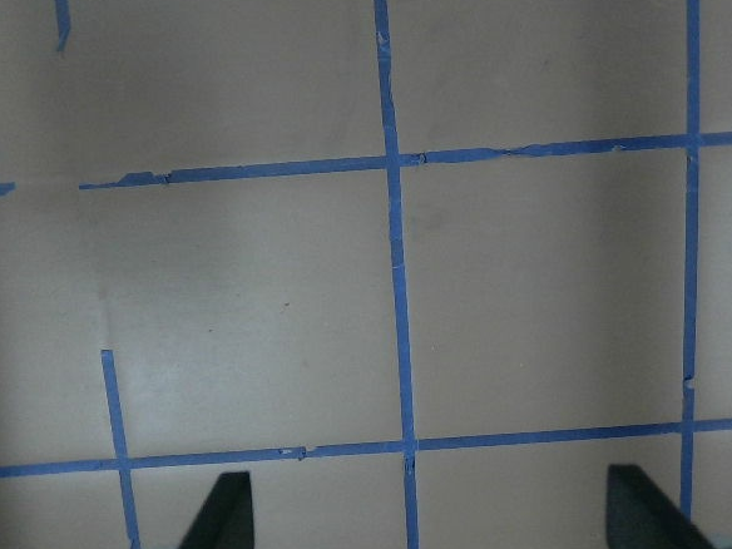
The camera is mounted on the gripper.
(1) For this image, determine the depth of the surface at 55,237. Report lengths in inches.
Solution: approx. 18.8 in
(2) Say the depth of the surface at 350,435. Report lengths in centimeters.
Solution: approx. 50.0 cm
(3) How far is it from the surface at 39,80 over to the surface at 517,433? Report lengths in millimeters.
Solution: approx. 480 mm
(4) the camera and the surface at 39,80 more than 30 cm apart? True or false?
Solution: true
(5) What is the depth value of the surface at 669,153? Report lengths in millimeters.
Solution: approx. 454 mm
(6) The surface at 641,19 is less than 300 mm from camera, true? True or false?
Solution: false
